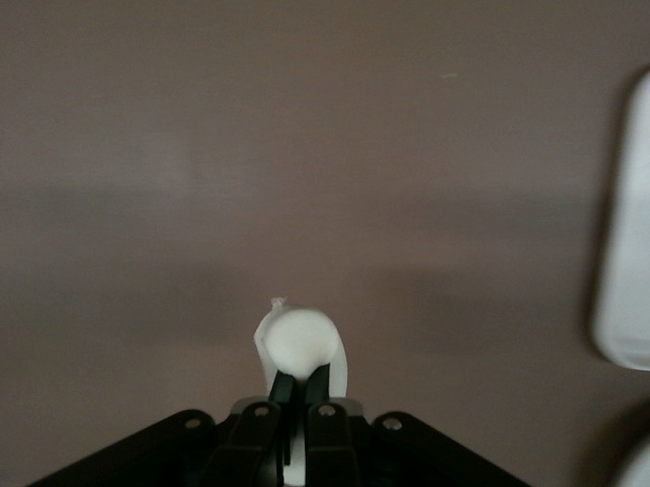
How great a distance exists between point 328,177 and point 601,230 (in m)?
0.206

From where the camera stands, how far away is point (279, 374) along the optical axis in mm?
146

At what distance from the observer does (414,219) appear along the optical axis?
29.4 cm

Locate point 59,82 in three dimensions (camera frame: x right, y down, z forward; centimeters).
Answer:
(-20.2, -12.4, 29.3)

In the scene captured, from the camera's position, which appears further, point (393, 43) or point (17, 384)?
point (17, 384)

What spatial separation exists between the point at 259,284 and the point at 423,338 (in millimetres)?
134

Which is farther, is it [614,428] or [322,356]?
[614,428]

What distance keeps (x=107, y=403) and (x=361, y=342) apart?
0.715ft

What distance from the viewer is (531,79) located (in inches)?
10.94

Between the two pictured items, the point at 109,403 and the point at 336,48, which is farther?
the point at 109,403

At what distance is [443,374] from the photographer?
309 mm

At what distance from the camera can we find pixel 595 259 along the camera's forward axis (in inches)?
11.48

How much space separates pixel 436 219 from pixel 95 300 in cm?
27.6

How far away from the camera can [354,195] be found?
294 mm

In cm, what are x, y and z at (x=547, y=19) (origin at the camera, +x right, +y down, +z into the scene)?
(15.3, -15.9, 27.2)

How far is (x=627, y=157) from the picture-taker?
0.277 meters

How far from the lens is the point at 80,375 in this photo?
323 mm
